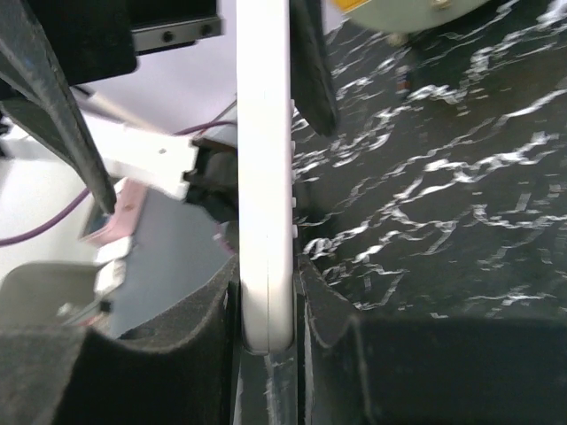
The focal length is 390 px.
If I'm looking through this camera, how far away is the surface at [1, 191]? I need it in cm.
211.6 cm
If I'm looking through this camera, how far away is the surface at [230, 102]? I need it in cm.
77.9 cm
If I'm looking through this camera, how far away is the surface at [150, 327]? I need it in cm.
7.8 cm
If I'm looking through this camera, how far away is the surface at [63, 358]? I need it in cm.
3.5 cm
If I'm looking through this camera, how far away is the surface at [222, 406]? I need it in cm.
9.9 cm
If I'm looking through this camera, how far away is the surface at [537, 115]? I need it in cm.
35.2 cm
